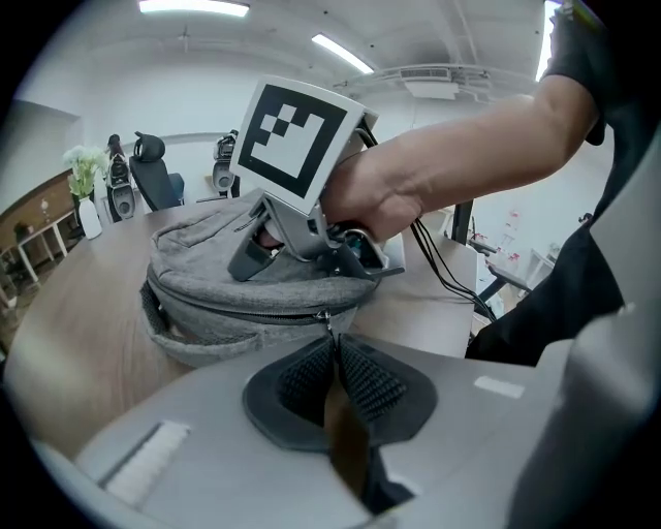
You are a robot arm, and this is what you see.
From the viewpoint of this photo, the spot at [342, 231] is 0.117 meters away.
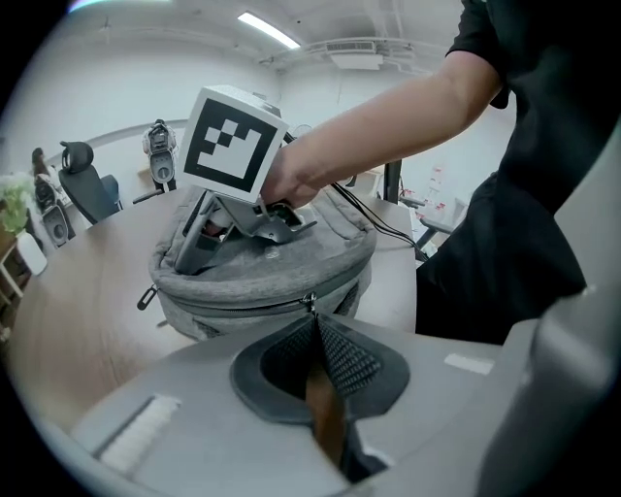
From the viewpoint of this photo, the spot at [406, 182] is 2.584 meters away.
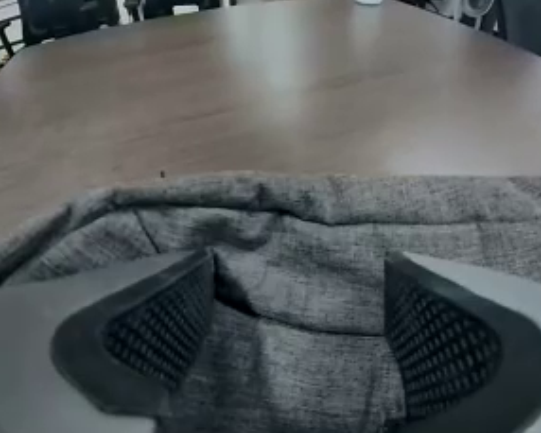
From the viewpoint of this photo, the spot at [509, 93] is 0.220 meters away.
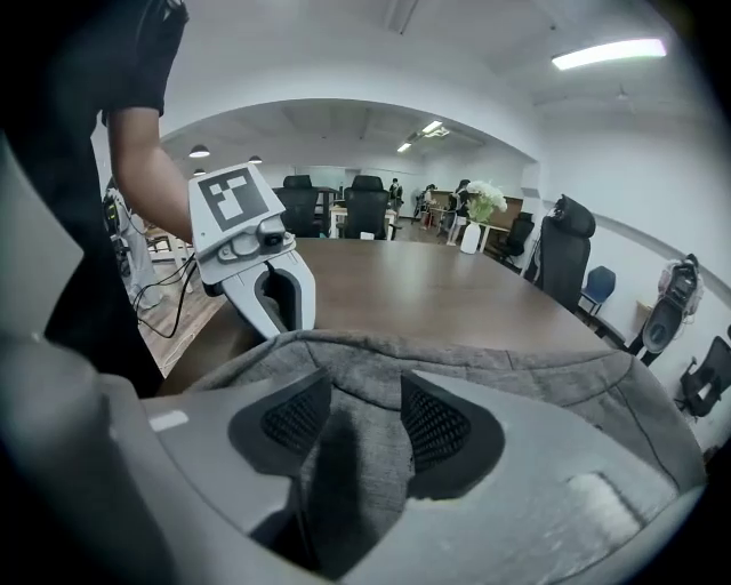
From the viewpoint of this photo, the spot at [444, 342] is 0.216 meters away.
